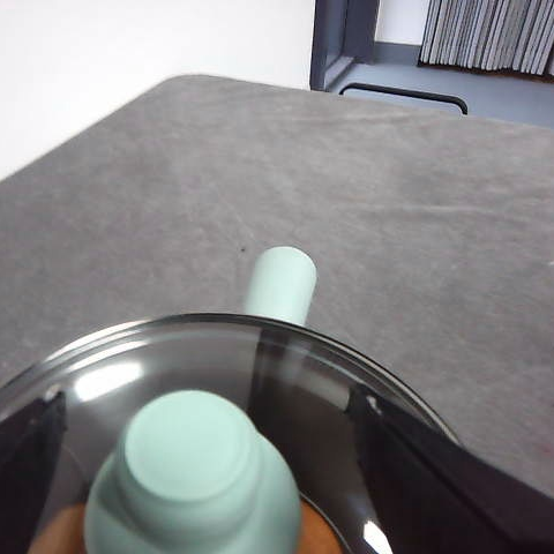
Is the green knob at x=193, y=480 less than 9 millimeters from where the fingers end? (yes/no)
No.
